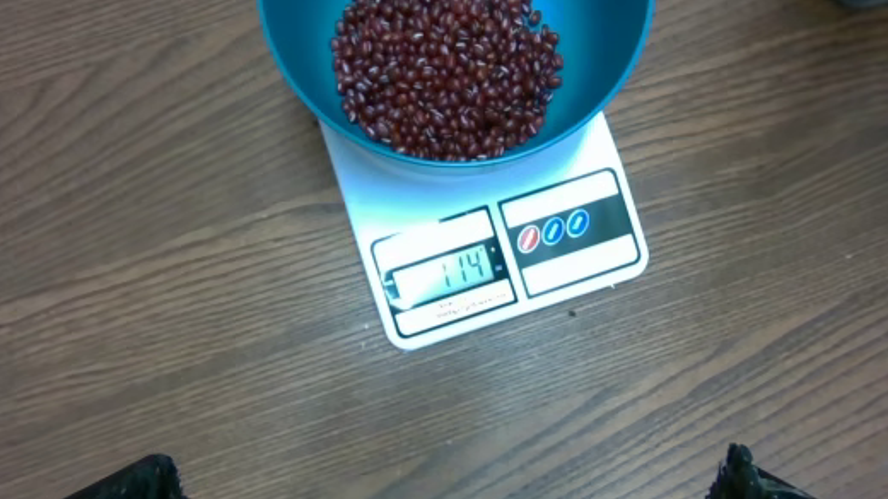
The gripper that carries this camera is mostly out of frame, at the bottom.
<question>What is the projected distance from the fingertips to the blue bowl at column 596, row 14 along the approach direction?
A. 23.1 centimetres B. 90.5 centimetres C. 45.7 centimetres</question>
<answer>A.</answer>
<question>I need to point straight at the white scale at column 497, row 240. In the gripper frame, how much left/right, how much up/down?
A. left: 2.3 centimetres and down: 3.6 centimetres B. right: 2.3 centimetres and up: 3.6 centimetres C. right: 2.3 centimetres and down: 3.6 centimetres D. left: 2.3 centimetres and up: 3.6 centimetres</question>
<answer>C.</answer>
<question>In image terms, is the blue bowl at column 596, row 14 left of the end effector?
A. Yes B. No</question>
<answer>B.</answer>
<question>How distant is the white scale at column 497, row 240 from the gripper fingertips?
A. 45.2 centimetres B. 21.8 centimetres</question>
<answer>B.</answer>
